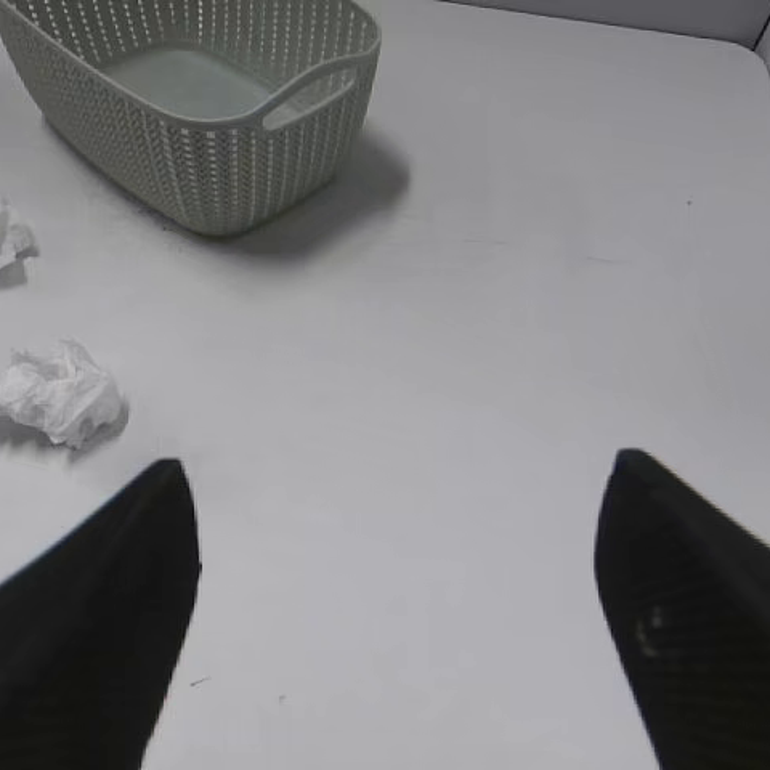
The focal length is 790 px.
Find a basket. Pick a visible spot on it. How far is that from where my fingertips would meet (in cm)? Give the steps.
Where the fingertips would meet: at (403, 521), depth ≈ 12.1 cm
Basket: at (199, 138), depth ≈ 37.2 cm
Ahead = object depth - fingertip depth = 37.2 - 12.1 = 25.1 cm
Right of the fingertips ≈ -9.8 cm
Down from the fingertips ≈ -12.8 cm
Distance = √(ahead² + right² + down²) = √(25.1² + (-9.8)² + (-12.8)²) = 29.8 cm
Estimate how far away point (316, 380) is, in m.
0.391
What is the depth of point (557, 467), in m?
0.374
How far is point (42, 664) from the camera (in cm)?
7.2
